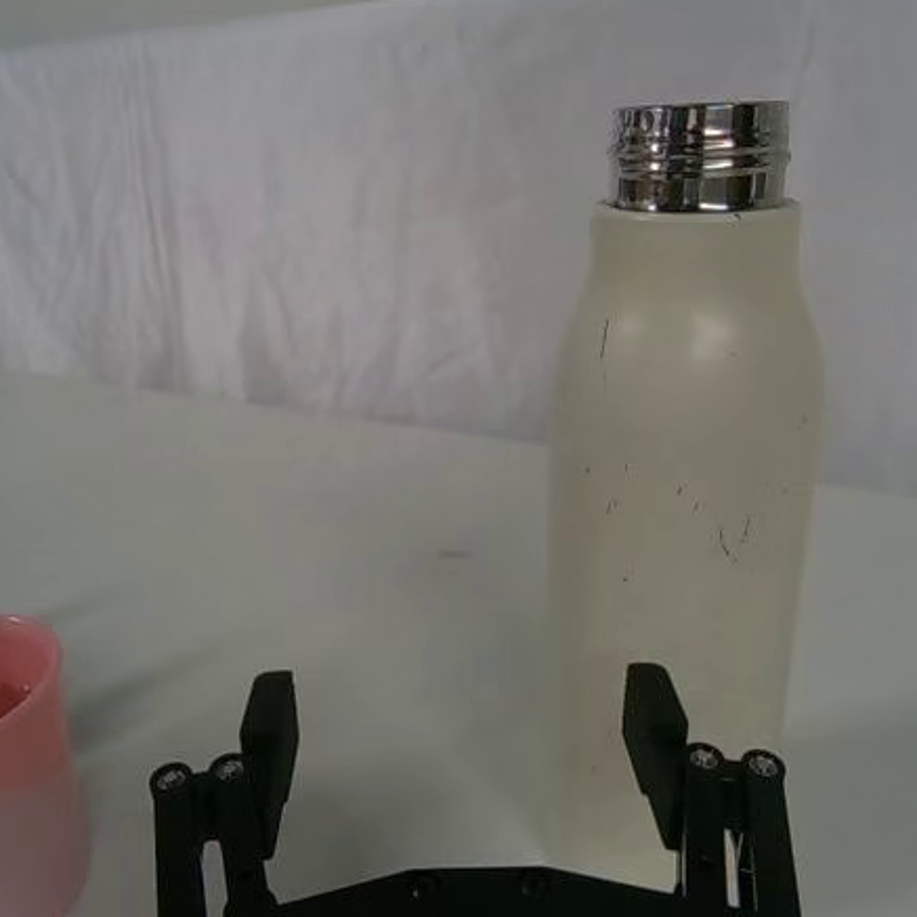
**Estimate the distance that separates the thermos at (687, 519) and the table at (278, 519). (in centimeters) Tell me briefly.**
The real-world distance between the thermos at (687, 519) and the table at (278, 519) is approximately 38.0cm.

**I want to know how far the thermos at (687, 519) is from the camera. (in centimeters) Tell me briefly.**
The distance from the camera to the thermos at (687, 519) is 17.1cm.

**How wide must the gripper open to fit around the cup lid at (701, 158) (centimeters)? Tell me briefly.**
From the image, the width of the cup lid at (701, 158) is estimated at 2.0cm.

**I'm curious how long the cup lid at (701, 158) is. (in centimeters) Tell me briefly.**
A ruler laid along the cup lid at (701, 158) would read about 3.4cm.

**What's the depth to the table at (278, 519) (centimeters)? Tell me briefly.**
Looking through the camera, the table at (278, 519) is about 51.9cm away.

